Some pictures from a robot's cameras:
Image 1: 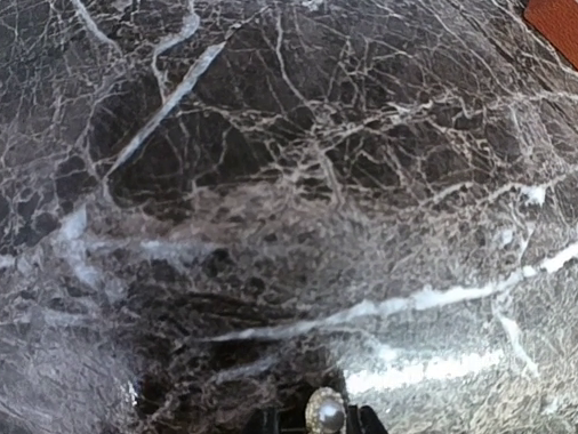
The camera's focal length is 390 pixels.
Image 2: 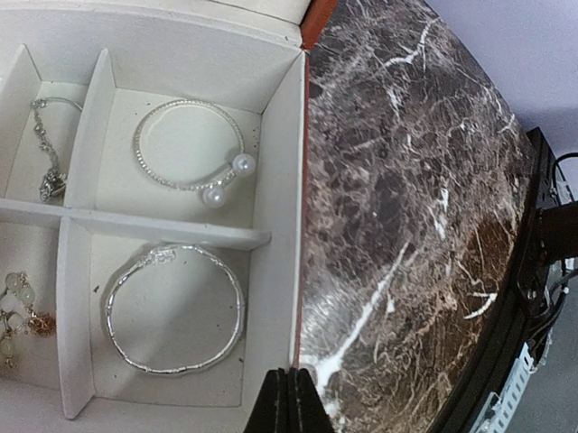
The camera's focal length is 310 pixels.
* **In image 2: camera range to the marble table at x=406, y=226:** 20.4 centimeters
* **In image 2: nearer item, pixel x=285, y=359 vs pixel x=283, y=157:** pixel x=285, y=359
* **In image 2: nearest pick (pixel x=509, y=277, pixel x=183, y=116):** pixel x=183, y=116
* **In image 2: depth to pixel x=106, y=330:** 12.2 centimeters
